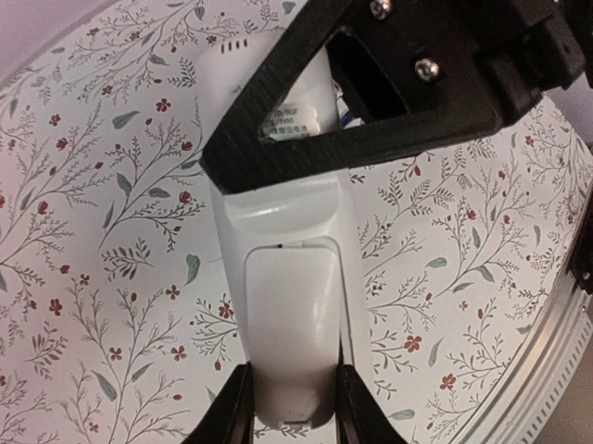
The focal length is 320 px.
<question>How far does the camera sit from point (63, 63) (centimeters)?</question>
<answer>Around 30.7 centimeters</answer>
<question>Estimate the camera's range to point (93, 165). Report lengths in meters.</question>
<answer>Around 0.280 meters</answer>
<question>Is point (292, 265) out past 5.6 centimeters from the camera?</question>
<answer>Yes</answer>
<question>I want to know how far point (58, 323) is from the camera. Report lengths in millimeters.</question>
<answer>Around 237 millimeters</answer>
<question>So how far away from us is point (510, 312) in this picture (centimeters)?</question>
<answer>Around 29.0 centimeters</answer>
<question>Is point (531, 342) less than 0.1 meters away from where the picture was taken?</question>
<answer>No</answer>
